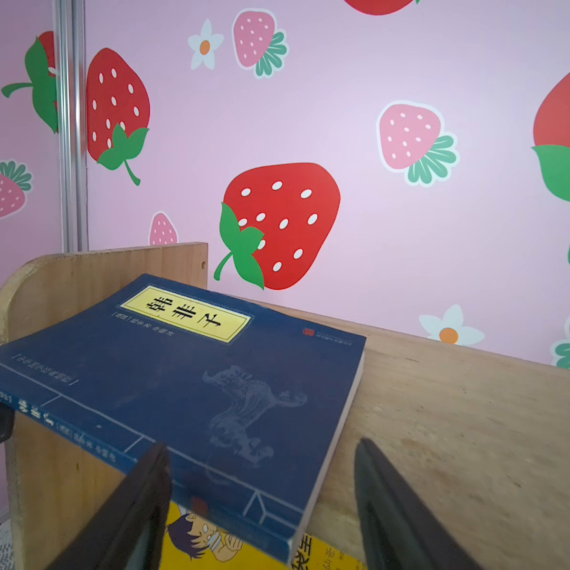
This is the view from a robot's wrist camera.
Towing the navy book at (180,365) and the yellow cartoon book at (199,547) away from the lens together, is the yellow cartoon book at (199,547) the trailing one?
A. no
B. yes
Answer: A. no
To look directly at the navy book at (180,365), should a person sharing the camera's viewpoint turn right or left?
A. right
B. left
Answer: B. left
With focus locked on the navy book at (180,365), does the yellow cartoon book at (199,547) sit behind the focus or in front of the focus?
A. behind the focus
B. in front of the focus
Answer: A. behind the focus
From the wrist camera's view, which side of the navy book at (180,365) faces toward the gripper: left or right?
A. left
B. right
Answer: B. right
